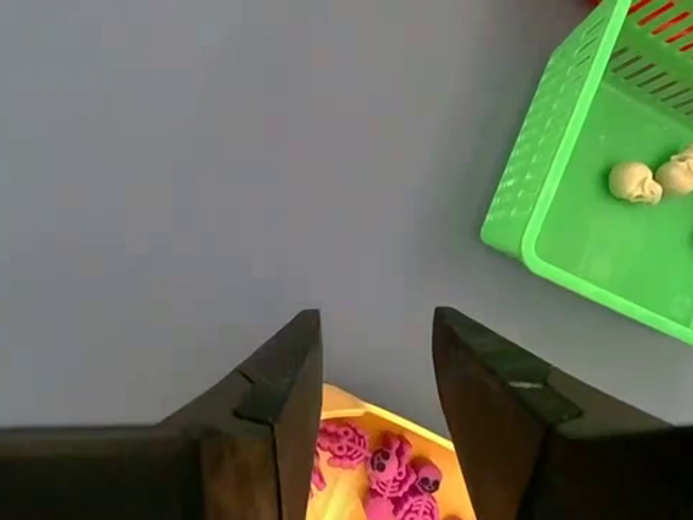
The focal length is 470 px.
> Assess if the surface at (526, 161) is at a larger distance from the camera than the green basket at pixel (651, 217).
No
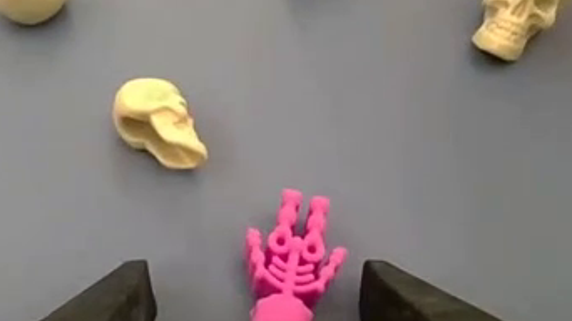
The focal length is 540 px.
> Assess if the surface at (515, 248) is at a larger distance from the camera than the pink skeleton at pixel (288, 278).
Yes
